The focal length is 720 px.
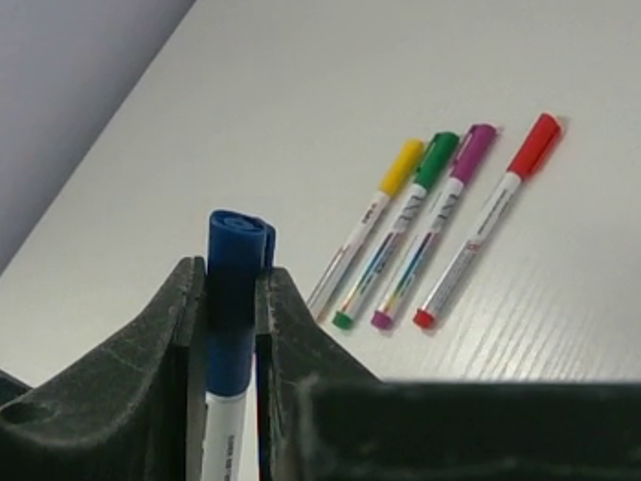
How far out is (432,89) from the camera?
500mm

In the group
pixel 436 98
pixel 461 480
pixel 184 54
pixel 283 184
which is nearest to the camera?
pixel 461 480

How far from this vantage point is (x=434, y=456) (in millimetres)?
34

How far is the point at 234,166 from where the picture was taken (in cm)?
58.6

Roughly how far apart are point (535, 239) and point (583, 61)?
12.4 centimetres

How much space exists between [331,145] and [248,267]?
0.392 meters

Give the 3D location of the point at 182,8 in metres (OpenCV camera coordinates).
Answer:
(-0.171, -0.288, 0.869)

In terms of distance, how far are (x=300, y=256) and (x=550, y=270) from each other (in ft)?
0.554

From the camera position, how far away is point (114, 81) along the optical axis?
32.54 inches

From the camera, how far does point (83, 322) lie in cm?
58.7

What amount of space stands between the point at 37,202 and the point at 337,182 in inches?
17.24

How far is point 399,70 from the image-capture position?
530 millimetres

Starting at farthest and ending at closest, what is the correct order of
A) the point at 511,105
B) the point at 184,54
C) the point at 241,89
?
1. the point at 184,54
2. the point at 241,89
3. the point at 511,105

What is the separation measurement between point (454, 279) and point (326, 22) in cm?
31.6

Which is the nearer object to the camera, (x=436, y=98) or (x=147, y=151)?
(x=436, y=98)

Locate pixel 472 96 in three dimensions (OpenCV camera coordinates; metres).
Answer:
(0.098, -0.094, 0.472)

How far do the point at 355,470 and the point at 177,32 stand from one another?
820mm

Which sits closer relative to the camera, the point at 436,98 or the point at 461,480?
the point at 461,480

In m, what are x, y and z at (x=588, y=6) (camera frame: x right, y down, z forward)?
(0.168, -0.148, 0.457)

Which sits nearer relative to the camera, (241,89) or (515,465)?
(515,465)

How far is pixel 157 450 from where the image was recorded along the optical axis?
82mm

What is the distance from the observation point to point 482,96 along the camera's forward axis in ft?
1.536

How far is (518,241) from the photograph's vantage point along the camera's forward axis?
0.395 metres
